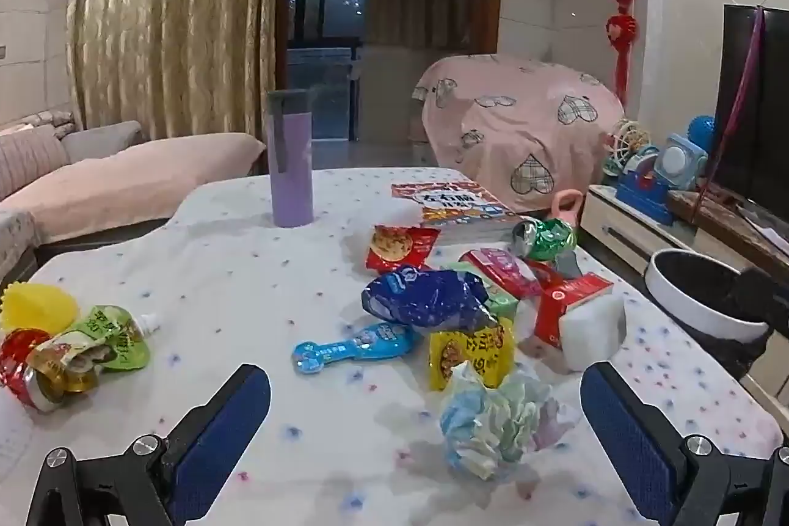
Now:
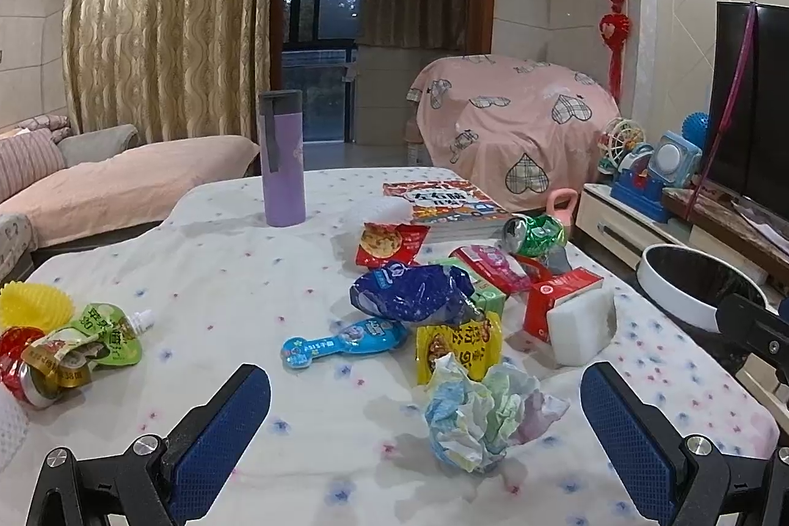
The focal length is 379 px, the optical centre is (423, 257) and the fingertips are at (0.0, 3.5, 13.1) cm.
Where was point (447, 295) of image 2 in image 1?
[462, 302]
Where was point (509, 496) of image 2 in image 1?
[521, 503]
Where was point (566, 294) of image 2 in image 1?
[577, 299]
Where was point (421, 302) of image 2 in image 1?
[435, 308]
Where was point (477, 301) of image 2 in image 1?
[491, 307]
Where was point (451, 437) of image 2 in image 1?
[468, 446]
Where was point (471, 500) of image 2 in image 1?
[484, 507]
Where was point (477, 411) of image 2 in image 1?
[493, 420]
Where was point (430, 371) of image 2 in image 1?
[444, 377]
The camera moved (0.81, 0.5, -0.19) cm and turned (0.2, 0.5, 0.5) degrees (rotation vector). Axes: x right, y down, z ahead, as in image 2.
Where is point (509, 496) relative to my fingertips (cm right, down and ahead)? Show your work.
In image 1: (521, 503)
Lens distortion: too large to triangulate
Depth by eye ≈ 19.3 cm
Right of the camera ≈ 5.2 cm
Down from the camera ≈ 14.6 cm
From the fingertips = (right, down, depth) − fingertips = (5.2, 14.6, 19.3) − (0.0, 3.5, 13.1) = (5.2, 11.1, 6.2) cm
Between the fingers? no
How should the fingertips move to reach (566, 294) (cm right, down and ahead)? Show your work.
In image 1: (577, 299)
Lens distortion: small
With the camera's turn undone = (577, 299) rotated by (-0.2, -0.5, -0.5) degrees = (574, 299)
Parallax in x = 574 − 566 = 8 px, too small to triangulate
Depth by eye ≈ 32.4 cm
Right of the camera ≈ 12.9 cm
Down from the camera ≈ 3.3 cm
From the fingertips = (right, down, depth) − fingertips = (12.9, 3.3, 32.4) − (0.0, 3.5, 13.1) = (12.9, -0.2, 19.3) cm
Between the fingers? no
